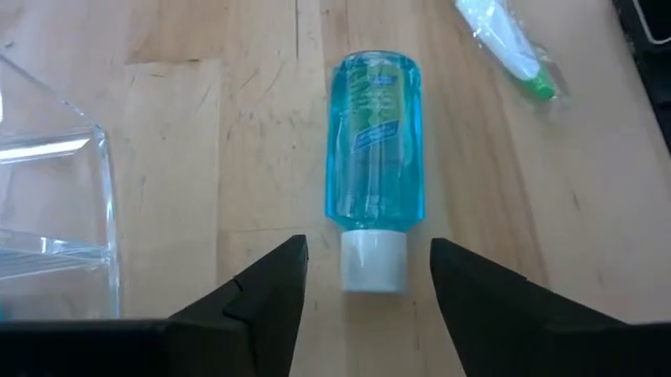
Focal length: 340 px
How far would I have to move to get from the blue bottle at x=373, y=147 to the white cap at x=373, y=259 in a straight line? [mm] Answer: 39 millimeters.
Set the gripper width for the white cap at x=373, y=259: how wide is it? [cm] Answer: 2.2 centimeters.
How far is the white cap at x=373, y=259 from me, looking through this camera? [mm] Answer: 114 millimeters.
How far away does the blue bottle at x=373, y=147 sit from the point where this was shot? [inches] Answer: 4.7 inches.
